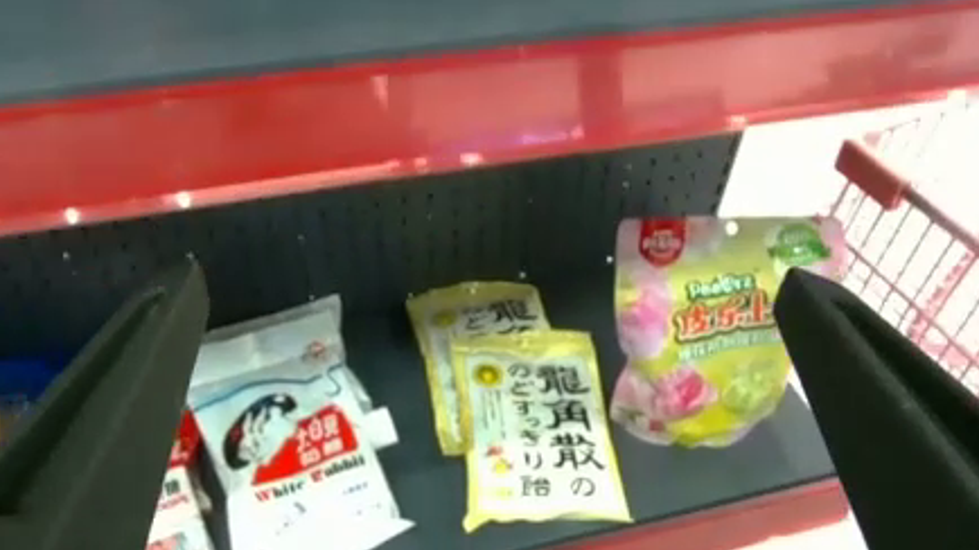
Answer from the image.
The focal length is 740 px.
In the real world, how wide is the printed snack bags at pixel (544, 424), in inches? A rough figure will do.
5 in.
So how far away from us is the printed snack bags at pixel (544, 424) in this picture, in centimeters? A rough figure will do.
62 cm.
